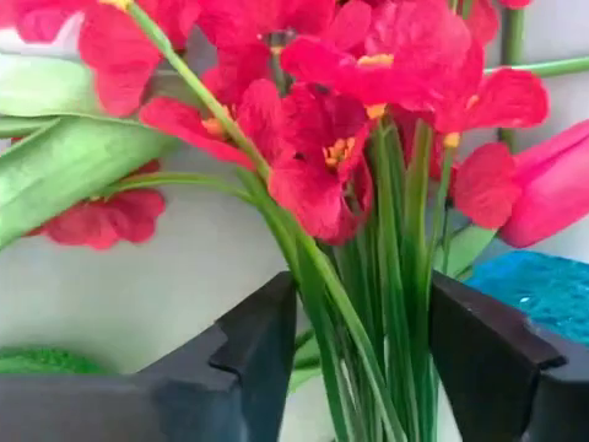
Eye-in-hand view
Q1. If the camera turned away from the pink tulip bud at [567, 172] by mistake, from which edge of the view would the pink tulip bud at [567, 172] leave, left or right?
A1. Right

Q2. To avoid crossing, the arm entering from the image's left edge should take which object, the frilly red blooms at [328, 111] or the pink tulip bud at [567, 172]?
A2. The frilly red blooms

